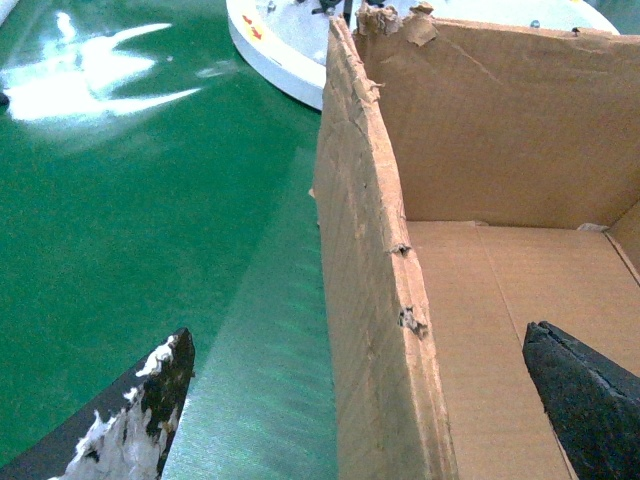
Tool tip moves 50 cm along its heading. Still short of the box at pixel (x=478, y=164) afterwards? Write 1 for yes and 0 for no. 0
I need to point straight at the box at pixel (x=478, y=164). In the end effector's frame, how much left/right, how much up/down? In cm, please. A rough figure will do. 12 to the right; 4 down
